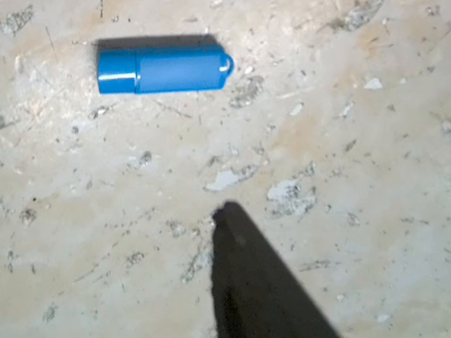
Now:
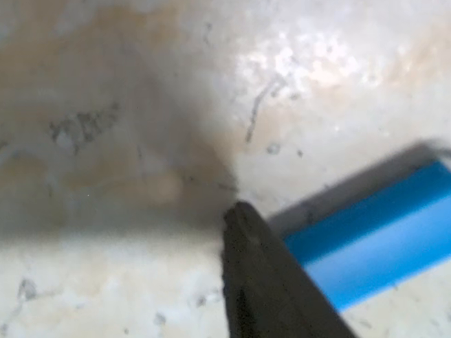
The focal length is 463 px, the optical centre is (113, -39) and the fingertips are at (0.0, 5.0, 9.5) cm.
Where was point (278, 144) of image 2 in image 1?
[117, 16]
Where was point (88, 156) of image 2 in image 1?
[21, 37]
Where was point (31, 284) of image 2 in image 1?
[1, 118]
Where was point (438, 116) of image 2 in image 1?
out of view
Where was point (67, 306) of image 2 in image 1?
[22, 130]
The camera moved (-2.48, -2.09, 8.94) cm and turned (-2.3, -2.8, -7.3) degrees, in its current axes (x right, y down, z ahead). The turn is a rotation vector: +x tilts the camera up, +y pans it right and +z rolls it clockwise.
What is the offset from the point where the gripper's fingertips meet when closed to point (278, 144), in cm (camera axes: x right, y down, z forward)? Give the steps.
Match in image 1: (117, 16)
Lens distortion: small
Without the rotation = (117, 16) rotated by (2.3, 2.8, 7.3) degrees = (134, -1)
Shift in y = -1 - 144 = -145 px
Pixels from centre = -1 - (-39) = 38 px
Depth = (focal length · move down - pixels from centre · move ahead) / shift = (463 · (-2.09) - 38 · 8.94) / (-145) = (-967.67 - 339.72) / (-145) = -1307.39 / (-145) = 9.0 cm
Right of the camera ≈ 3.2 cm
Down from the camera ≈ 3.4 cm
From the fingertips = (right, down, depth) - fingertips = (3.2, 3.4, 9.0) - (0.0, 5.0, 9.5) = (3.2, -1.6, -0.5) cm
Between the fingers? maybe
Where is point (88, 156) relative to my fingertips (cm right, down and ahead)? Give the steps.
Match in image 1: (21, 37)
Lens distortion: small
Without the rotation = (21, 37) rotated by (2.3, 2.8, 7.3) degrees = (37, 7)
Shift in y = 7 - 156 = -149 px
Pixels from centre = 7 - (-39) = 46 px
Depth = (focal length · move down - pixels from centre · move ahead) / shift = (463 · (-2.09) - 46 · 8.94) / (-149) = (-967.67 - 411.24) / (-149) = -1378.91 / (-149) = 9.3 cm
Right of the camera ≈ -0.5 cm
Down from the camera ≈ 3.7 cm
From the fingertips = (right, down, depth) - fingertips = (-0.5, 3.7, 9.3) - (0.0, 5.0, 9.5) = (-0.5, -1.3, -0.2) cm
Between the fingers? maybe
